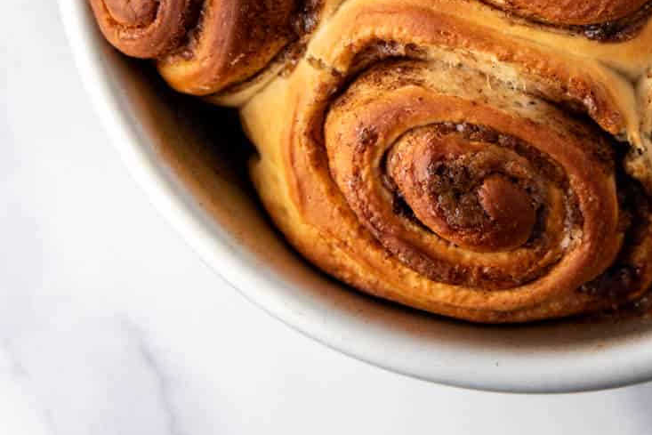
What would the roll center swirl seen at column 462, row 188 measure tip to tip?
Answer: approximately 3.5 cm
